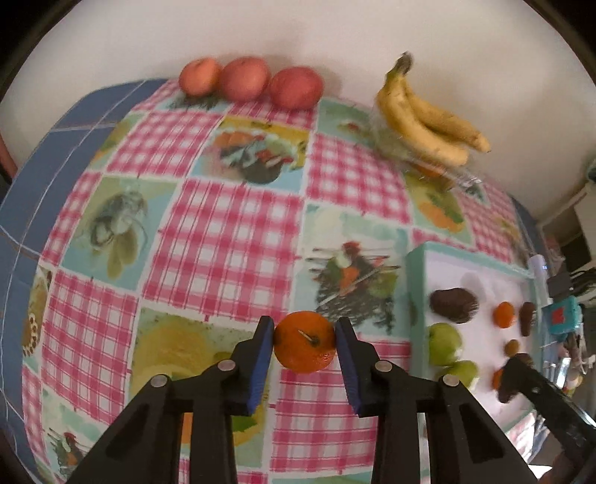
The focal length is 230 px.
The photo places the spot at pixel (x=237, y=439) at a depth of 0.131 m.
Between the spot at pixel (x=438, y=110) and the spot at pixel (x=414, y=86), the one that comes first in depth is the spot at pixel (x=438, y=110).
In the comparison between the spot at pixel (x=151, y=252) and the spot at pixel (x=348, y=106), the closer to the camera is the spot at pixel (x=151, y=252).
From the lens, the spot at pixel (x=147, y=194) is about 0.187 m away.
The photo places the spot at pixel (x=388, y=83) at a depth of 0.216 m.
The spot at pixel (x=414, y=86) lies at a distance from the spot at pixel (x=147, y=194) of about 0.437 m.
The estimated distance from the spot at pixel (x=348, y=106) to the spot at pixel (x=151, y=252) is 0.374 m.
